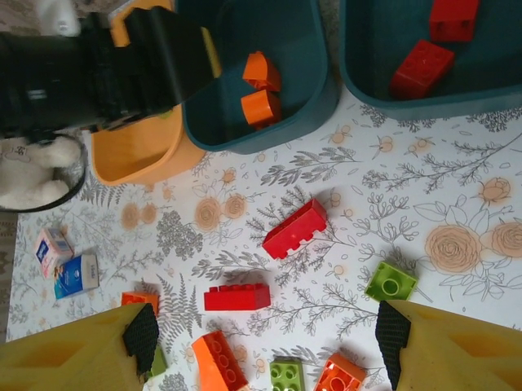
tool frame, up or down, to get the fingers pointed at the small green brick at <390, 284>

You'd move down.

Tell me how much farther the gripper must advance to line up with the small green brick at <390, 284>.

Roughly 134 millimetres.

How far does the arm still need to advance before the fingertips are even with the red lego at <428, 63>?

About 215 millimetres.

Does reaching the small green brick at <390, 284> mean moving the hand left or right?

It's right for the small green brick at <390, 284>.

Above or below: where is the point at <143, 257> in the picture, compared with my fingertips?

The point at <143, 257> appears above the fingertips in the picture.

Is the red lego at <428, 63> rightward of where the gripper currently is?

Yes.

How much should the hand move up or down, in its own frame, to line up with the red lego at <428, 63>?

It's 60 millimetres up in the gripper's frame.

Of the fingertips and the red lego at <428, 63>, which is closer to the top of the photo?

The red lego at <428, 63> is nearer the top of the photo than the fingertips.

